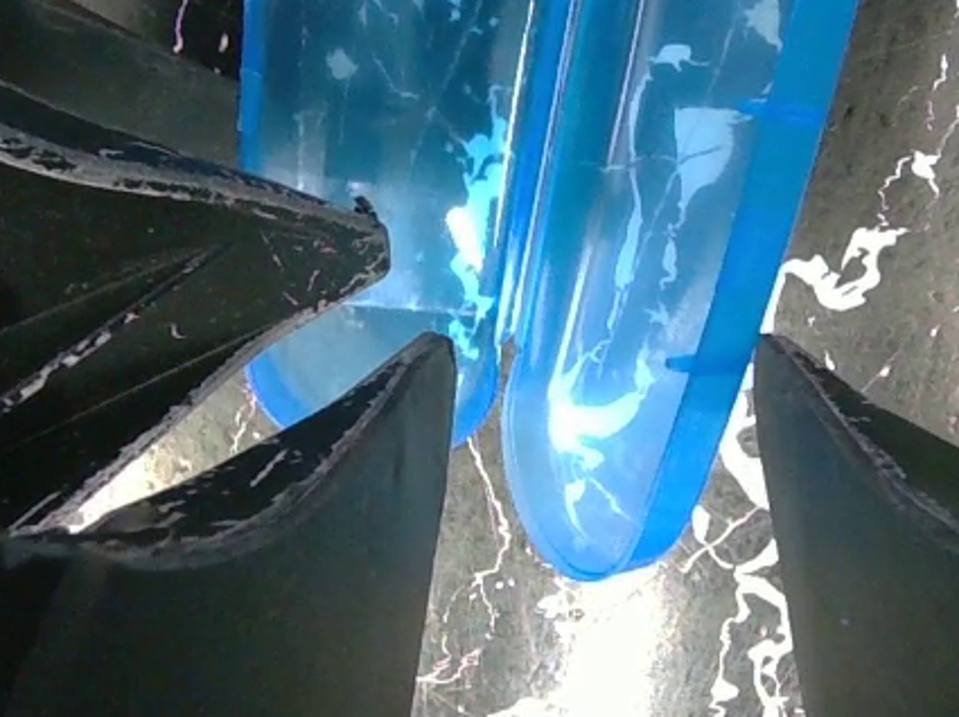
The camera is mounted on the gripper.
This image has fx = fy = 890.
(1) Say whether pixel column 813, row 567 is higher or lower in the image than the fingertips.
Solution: lower
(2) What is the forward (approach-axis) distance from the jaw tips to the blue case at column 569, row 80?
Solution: 0.065 meters
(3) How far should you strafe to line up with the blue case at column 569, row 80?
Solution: 0.007 meters left
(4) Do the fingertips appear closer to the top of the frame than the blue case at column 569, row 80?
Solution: no
